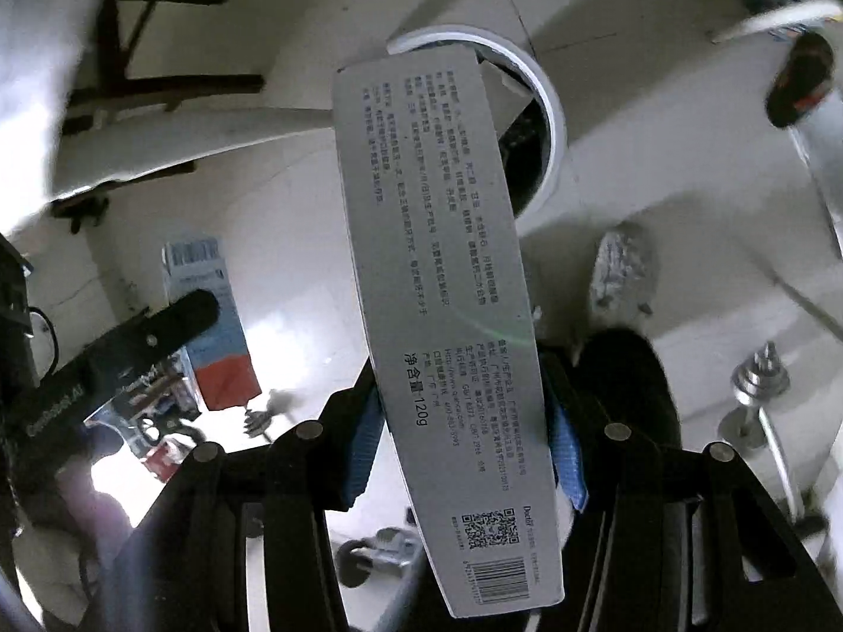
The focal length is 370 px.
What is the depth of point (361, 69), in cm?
10.0
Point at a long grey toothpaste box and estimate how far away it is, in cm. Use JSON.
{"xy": [430, 219], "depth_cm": 10.1}
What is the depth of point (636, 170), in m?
0.555
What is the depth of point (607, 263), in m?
0.572
